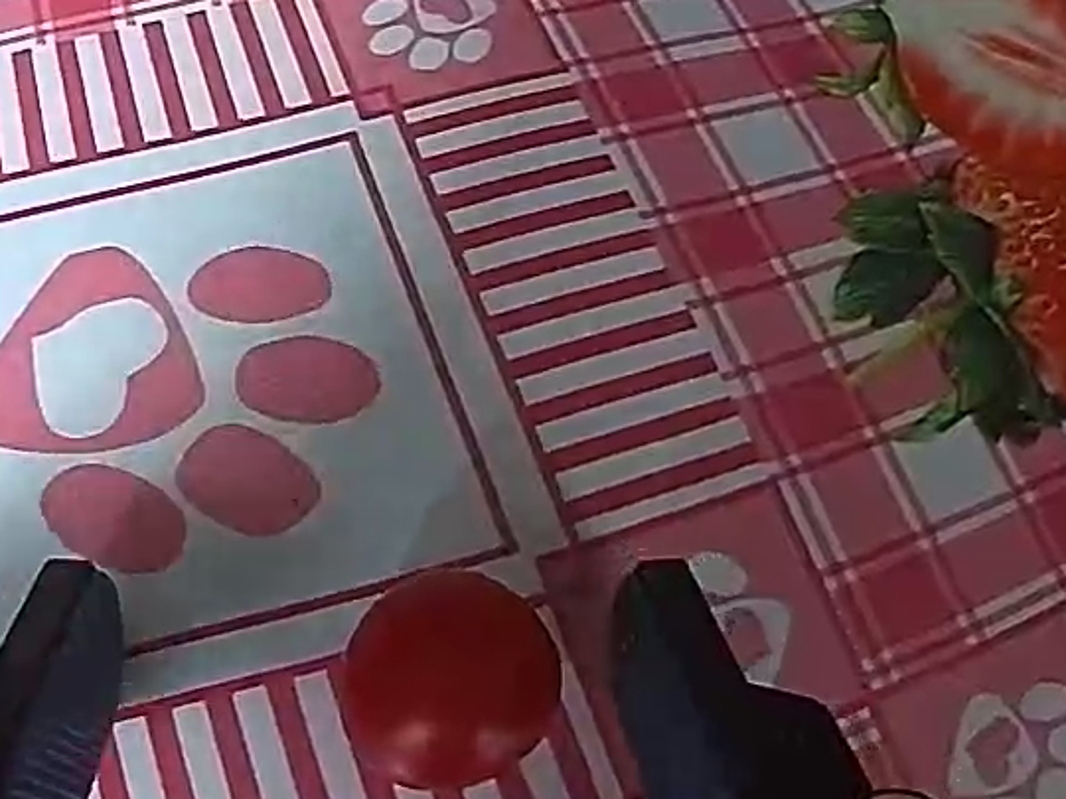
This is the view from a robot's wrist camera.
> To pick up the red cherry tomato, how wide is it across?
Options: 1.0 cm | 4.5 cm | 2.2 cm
2.2 cm
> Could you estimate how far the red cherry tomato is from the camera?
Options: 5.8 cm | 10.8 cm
10.8 cm
